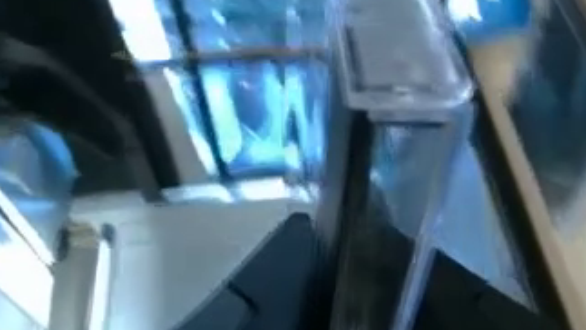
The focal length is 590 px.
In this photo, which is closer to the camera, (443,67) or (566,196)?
(443,67)

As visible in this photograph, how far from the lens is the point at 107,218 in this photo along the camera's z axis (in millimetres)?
3822

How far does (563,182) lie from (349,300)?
39.6cm

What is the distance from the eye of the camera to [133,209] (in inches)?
151.62

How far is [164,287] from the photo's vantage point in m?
3.723

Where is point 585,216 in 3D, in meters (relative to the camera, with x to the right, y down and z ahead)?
(0.196, 0.034, 0.402)

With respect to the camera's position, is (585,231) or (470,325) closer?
(470,325)

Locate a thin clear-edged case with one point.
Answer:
(389, 71)

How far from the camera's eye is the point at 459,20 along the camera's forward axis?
1.944ft

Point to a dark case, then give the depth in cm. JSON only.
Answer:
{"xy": [577, 97], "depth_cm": 38.4}

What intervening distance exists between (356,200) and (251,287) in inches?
0.80

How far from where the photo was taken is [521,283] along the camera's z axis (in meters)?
0.489

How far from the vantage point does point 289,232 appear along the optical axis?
9.3cm

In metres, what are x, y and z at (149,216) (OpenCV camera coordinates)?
(-0.941, 0.335, 3.842)

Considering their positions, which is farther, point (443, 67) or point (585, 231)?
point (585, 231)

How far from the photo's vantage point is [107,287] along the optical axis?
3700 mm

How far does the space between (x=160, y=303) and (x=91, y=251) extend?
55.7 centimetres

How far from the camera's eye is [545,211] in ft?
1.515
